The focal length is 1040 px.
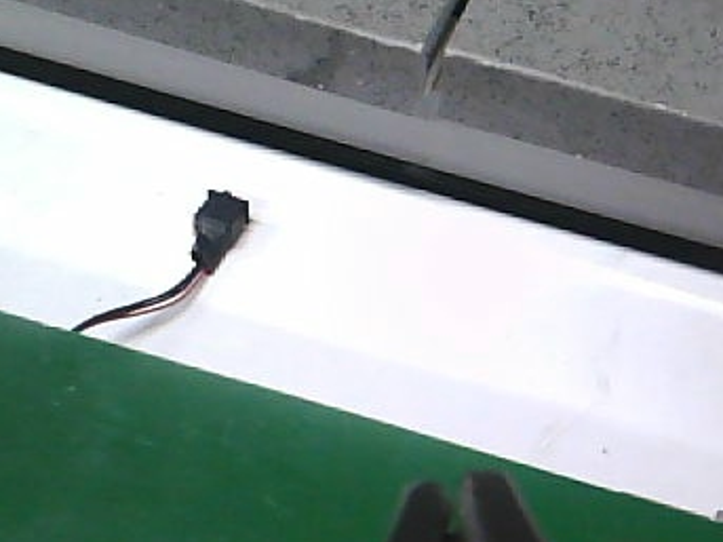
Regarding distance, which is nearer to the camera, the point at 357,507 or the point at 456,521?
the point at 456,521

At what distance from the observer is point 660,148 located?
0.445 m

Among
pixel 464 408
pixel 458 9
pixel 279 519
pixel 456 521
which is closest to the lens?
pixel 456 521

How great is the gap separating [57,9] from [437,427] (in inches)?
10.66

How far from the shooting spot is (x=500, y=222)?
51.4cm

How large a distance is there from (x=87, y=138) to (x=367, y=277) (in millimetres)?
166

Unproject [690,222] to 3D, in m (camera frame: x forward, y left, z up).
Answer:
(0.489, -0.158, 0.023)

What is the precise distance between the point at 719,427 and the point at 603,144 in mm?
134

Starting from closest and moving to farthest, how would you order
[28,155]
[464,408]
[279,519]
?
[279,519]
[464,408]
[28,155]

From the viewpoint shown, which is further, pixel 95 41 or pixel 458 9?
pixel 95 41

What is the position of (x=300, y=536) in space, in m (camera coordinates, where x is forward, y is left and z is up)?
(0.330, 0.019, -0.084)

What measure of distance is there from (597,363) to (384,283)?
0.105 m

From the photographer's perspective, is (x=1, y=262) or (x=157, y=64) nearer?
(x=1, y=262)

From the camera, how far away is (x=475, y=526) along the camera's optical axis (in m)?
0.097

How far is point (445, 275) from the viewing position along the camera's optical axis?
0.491m

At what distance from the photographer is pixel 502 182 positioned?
514mm

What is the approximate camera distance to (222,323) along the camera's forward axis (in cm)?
46.7

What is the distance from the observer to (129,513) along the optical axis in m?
0.333

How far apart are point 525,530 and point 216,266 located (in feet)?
1.314

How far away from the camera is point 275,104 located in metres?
0.526

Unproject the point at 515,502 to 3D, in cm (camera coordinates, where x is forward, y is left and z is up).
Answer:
(10.2, -1.5, -2.3)

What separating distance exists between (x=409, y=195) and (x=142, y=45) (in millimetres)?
150

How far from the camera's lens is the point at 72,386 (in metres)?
0.361
